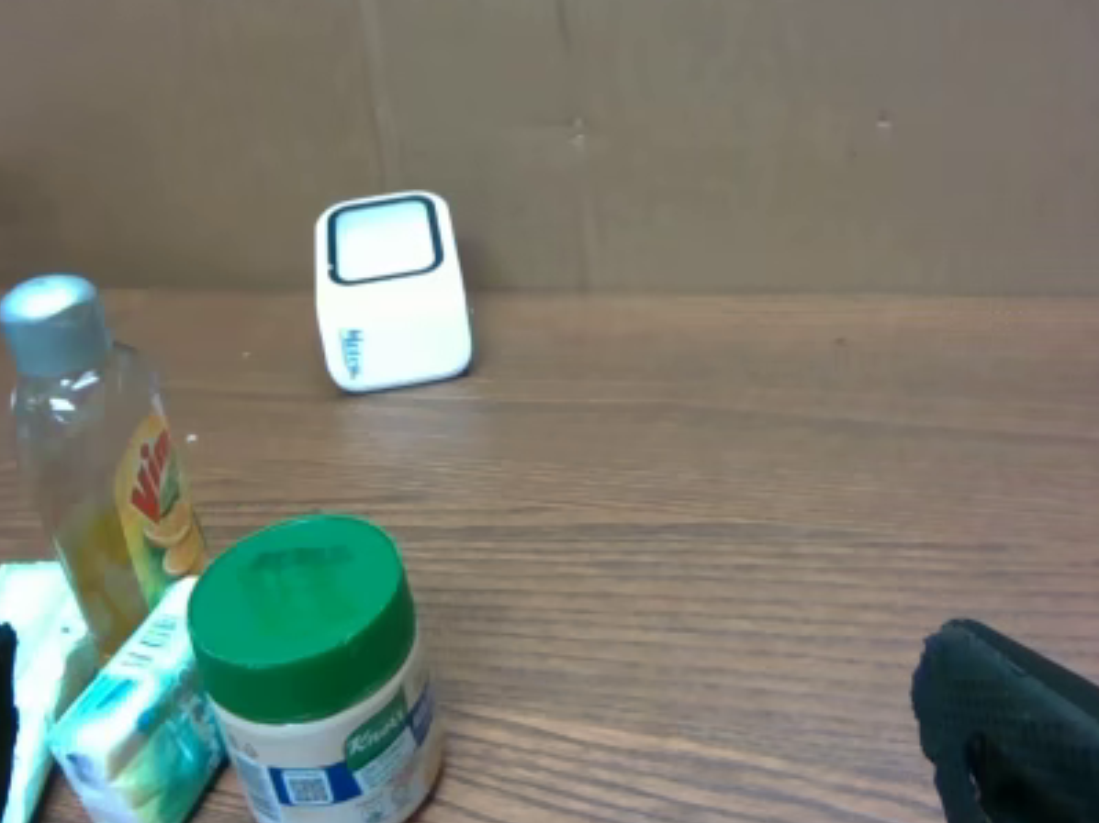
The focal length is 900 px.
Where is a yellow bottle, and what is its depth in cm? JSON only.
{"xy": [100, 466], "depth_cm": 30.8}
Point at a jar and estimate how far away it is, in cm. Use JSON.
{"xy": [301, 609], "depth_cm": 26.1}
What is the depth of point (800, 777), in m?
0.283
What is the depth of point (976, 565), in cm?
35.8
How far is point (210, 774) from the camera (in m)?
0.303
